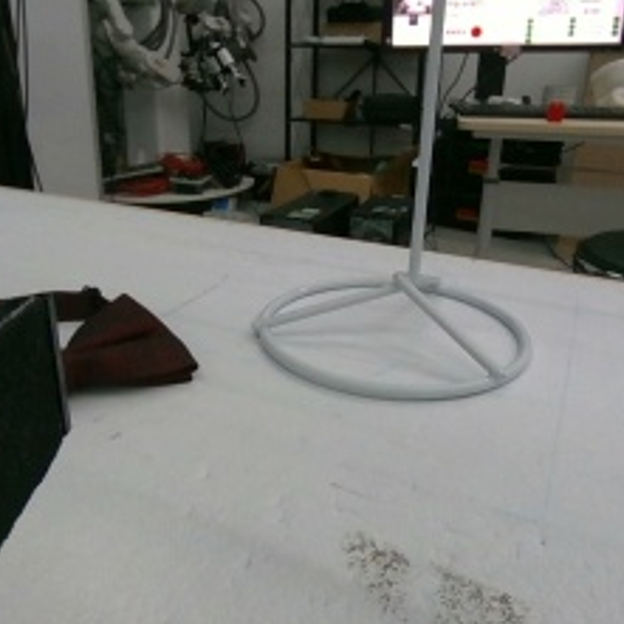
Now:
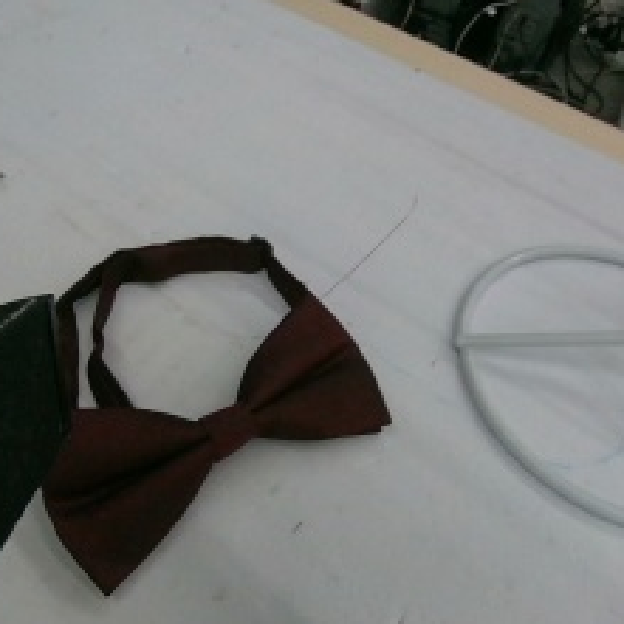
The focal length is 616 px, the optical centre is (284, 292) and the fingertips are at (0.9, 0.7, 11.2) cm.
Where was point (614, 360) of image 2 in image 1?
[387, 327]
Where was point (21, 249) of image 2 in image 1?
out of view
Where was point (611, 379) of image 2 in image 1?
[384, 336]
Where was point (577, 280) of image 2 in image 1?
[355, 297]
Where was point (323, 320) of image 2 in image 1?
[135, 308]
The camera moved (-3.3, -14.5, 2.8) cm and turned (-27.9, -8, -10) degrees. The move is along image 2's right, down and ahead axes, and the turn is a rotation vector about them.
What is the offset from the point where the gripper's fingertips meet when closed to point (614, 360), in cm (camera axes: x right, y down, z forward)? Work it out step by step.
Match in image 1: (387, 327)
Lens distortion: small
Corrected for the turn = (387, 327) rotated by (27.9, 8, 10) degrees = (513, 35)
Disparity in y = 35 − 360 = -325 px
Pixels from centre = 35 − 292 = -257 px
Depth = (focal length × move down − pixels from centre × move ahead) / disparity = (616 × (-14.5) − (-257) × 2.8) / (-325) = (-8932 − (-719.6)) / (-325) = -8212.4 / (-325) = 25.3 cm
Right of the camera = (x − centre x) × depth / focal length = (614 − 284) × 25.3 / 616 = 13.6 cm
Down from the camera = (y − centre y) × depth / focal length = (360 − 292) × 25.3 / 616 = 2.8 cm
Offset = (right, down, depth) − fingertips = (13.6, 2.8, 25.3) − (0.9, 0.7, 11.2) = (12.7, 2.1, 14.1) cm
Would the fingertips close on that exact spot? no
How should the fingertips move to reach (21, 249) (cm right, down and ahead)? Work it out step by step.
Match in image 1: out of view, so can't triangulate
Depth by eye ≈ 27.0 cm
Right of the camera = (x − centre x) × depth / focal length = (21 − 284) × 27.0 / 616 = -11.5 cm
Down from the camera = (y − centre y) × depth / focal length = (249 − 292) × 27.0 / 616 = -1.9 cm
Offset = (right, down, depth) − fingertips = (-11.5, -1.9, 27.0) − (0.9, 0.7, 11.2) = (-12.4, -2.6, 15.8) cm
Would the fingertips close on that exact spot? no
